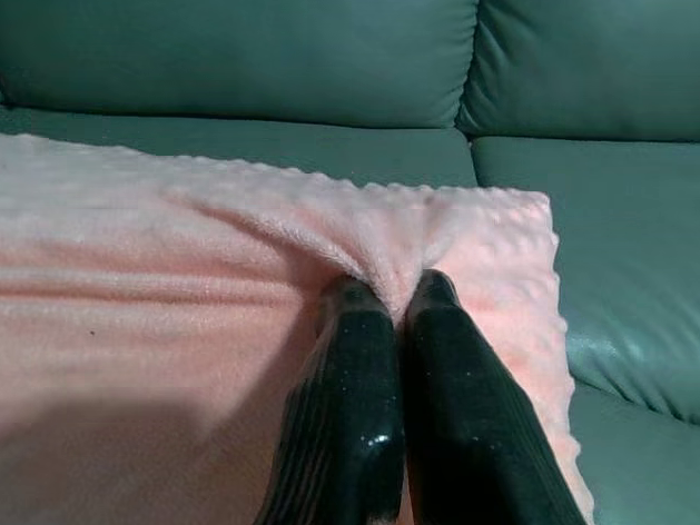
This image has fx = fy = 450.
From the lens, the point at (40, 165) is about sixteen centimetres away.
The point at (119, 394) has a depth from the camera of ten centimetres.
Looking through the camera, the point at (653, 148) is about fifty centimetres away.
